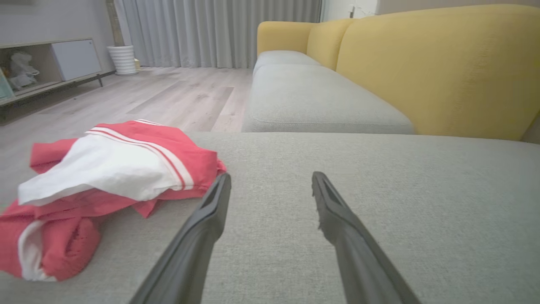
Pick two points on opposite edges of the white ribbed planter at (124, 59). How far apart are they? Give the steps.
Physical size ≈ 27.6 cm
Edges: (113, 61), (134, 58)
Size in pixels = √((134 - 113)² + (61 - 58)²) = 21 px
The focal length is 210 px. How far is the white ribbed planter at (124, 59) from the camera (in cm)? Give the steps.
Depth = focal length · physical size / size in pixels = 210 · 27.6 / 21 = 276.0 cm
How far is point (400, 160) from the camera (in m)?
0.352
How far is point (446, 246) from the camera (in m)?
0.214
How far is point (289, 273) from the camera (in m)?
0.193
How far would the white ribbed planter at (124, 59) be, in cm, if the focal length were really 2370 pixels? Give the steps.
Depth = focal length · physical size / size in pixels = 2370 · 27.6 / 21 = 3114.9 cm
